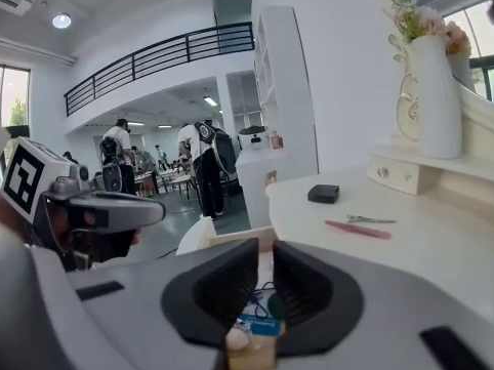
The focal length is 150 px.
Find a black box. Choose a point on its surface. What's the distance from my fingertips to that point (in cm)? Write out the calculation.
Where the fingertips would meet: at (259, 238), depth ≈ 10.7 cm
Black box: at (323, 195), depth ≈ 33.5 cm
Ahead = object depth - fingertip depth = 33.5 - 10.7 = 22.8 cm
Right of the fingertips ≈ 12.9 cm
Down from the fingertips ≈ 1.3 cm
Straight-line distance = √(ahead² + right² + down²) = √(22.8² + 12.9² + 1.3²) = 26.2 cm
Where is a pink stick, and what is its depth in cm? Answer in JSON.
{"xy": [358, 230], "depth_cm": 22.3}
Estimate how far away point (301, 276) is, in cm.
7.6
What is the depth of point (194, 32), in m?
2.74
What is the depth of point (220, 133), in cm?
168.0
